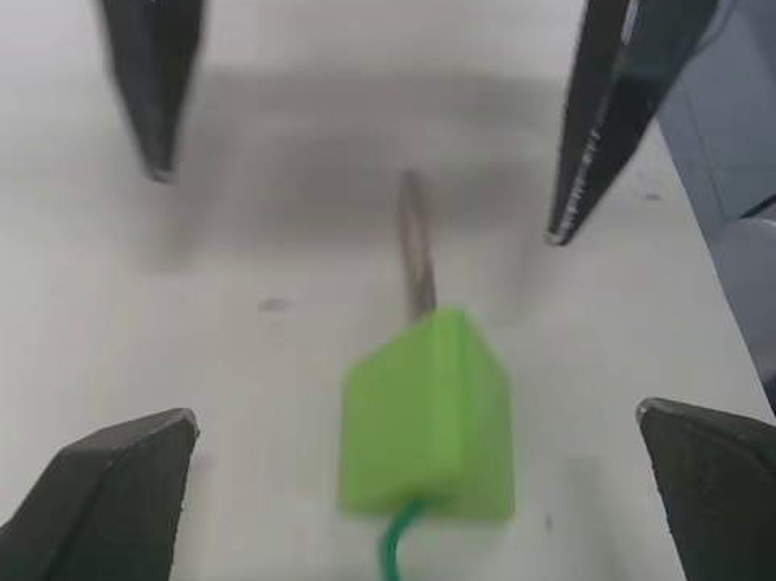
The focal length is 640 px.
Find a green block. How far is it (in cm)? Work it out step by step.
Location: (428, 421)
Edges: (426, 316), (426, 497)
Apparent size = 497 - 316 = 181 px
Actual size ~ 3.0 cm
Depth = focal length * actual size / apparent size = 640 * 3.0 / 181 = 10.6 cm
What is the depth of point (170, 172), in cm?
12.5
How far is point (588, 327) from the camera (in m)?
0.134
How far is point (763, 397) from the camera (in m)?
0.130
